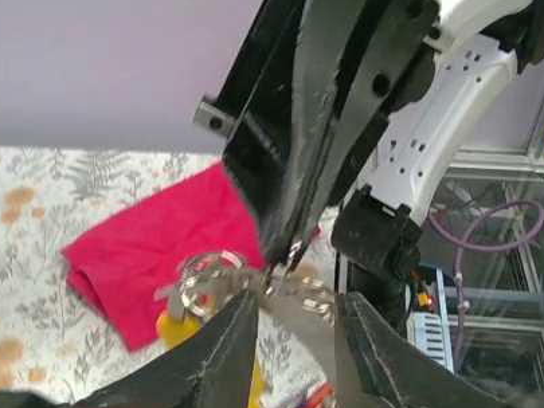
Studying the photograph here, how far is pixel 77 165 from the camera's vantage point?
2.791 ft

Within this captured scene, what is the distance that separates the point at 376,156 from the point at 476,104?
0.359 feet

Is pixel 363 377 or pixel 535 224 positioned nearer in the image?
pixel 363 377

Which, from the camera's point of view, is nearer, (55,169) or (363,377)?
(363,377)

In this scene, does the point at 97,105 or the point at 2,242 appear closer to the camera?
the point at 2,242

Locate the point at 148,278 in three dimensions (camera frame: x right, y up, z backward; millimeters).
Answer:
(-147, -90, -631)

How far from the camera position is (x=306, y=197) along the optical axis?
17.7cm

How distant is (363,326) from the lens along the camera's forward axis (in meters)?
0.11

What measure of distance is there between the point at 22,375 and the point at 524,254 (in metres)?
0.62

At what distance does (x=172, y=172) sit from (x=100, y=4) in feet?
0.83

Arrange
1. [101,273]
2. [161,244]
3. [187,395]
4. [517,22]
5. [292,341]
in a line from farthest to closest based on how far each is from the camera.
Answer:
[161,244], [101,273], [292,341], [517,22], [187,395]

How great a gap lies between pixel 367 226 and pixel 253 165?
0.32 m

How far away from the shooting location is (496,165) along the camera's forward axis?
79.2cm

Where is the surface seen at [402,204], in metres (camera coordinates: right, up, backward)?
(0.129, -0.001, -0.510)

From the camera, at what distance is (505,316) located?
1.936 feet

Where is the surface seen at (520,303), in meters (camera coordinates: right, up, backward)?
(0.298, -0.120, -0.602)

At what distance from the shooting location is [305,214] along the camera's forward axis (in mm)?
175

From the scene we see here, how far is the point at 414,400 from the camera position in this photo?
0.07 m

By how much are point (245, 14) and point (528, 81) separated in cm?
41.4

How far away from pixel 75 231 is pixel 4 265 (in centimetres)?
9.7

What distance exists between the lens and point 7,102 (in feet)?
2.93

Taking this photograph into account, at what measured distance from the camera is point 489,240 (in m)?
0.69

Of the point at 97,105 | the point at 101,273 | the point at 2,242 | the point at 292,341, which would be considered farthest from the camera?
the point at 97,105
